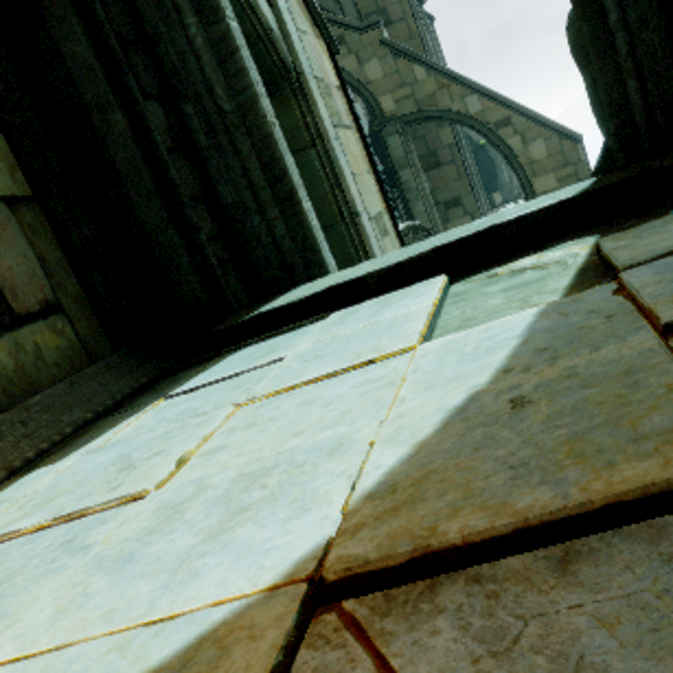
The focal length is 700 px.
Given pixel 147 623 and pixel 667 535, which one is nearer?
pixel 667 535

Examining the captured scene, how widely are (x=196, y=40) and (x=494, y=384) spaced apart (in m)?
4.29

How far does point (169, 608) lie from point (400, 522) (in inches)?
19.5

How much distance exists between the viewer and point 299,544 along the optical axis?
1.46 m

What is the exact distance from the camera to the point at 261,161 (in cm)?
565

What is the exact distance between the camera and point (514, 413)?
5.27ft

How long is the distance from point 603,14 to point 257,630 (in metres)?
4.96

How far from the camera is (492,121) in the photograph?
22925 millimetres

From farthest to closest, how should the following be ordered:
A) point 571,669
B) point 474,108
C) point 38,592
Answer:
point 474,108, point 38,592, point 571,669

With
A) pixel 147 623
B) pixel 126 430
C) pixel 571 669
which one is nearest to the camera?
pixel 571 669

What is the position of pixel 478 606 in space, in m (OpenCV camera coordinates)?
(0.22, 0.42, 1.04)

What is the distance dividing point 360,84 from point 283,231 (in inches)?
770

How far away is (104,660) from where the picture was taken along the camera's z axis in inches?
52.5

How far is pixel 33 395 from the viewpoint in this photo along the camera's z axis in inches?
160

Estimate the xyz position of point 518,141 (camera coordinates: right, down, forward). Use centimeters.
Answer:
(612, -637, 2287)

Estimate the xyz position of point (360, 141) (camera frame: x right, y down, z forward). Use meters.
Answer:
(0.47, -3.03, 11.30)

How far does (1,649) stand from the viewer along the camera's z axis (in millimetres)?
1578

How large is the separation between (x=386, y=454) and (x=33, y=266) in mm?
3460

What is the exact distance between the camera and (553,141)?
22.6 meters

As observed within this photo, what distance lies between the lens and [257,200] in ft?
18.2

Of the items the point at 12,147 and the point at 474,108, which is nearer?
the point at 12,147

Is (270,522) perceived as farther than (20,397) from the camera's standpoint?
No

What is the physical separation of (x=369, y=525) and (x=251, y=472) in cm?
76
